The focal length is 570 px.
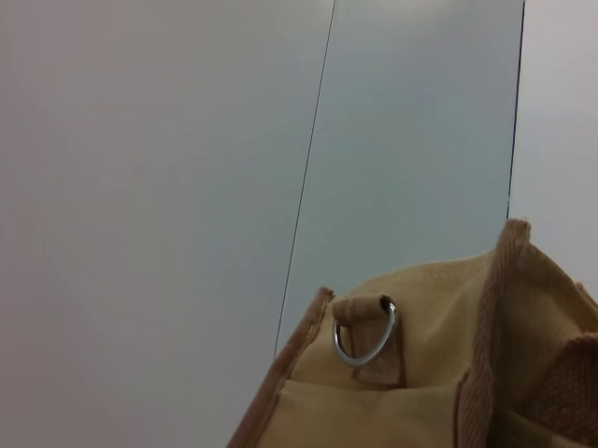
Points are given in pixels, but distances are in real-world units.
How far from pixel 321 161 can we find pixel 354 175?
0.040 meters

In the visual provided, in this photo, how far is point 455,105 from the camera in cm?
66.2

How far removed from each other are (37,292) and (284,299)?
0.718 ft

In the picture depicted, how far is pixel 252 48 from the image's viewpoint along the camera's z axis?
55.7 centimetres

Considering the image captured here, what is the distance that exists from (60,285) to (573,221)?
51.9 cm

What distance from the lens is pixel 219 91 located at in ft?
1.748

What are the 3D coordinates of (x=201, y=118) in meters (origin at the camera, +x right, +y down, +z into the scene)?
(-0.083, -0.099, 0.520)

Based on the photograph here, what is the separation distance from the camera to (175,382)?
1.572 ft

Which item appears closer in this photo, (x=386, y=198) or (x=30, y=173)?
(x=30, y=173)

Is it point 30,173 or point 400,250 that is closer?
point 30,173

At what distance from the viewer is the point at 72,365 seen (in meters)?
0.435

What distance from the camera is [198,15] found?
52.9 cm

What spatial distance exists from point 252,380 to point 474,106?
0.407 meters

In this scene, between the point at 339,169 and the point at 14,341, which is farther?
the point at 339,169

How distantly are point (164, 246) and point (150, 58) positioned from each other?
0.543 ft

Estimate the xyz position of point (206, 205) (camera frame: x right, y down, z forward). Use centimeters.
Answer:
(-7.8, -1.9, 51.4)

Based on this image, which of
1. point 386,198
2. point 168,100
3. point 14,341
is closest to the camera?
point 14,341

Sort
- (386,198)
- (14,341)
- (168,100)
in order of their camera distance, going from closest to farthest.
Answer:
(14,341) → (168,100) → (386,198)

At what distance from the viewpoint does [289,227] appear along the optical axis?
22.05 inches

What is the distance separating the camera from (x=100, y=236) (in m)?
0.458

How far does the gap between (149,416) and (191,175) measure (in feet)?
0.676

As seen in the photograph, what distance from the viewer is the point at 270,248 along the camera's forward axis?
0.546 metres

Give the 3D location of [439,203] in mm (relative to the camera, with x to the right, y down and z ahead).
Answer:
(164, -25, 639)
